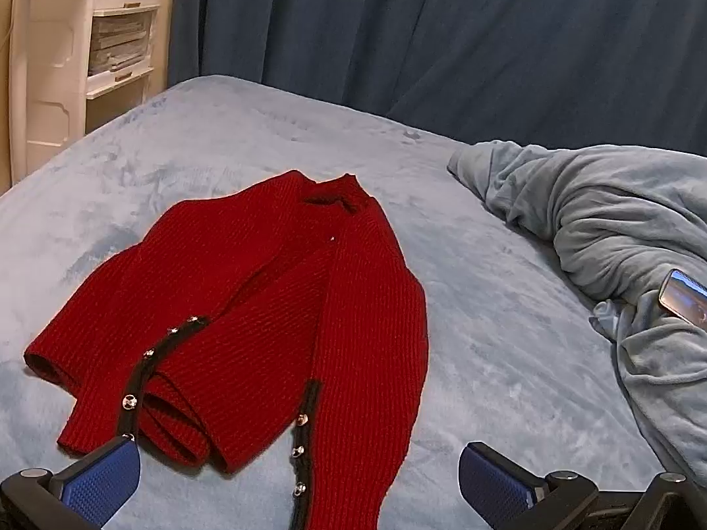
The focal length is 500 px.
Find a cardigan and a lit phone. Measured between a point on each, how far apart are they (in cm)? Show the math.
Cardigan: pixel (265, 334), depth: about 48.9 cm
Lit phone: pixel (704, 321), depth: about 53.6 cm
Offset in the image plane: about 61.2 cm
Depth offset = 53.6 - 48.9 = 4.7 cm
Total distance = sqrt(offset in the image plane^2 + depth offset^2) = sqrt(61.2^2 + 4.7^2) = 61.4 cm
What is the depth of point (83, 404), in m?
0.382
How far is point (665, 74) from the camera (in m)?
1.199
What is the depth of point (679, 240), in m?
0.639
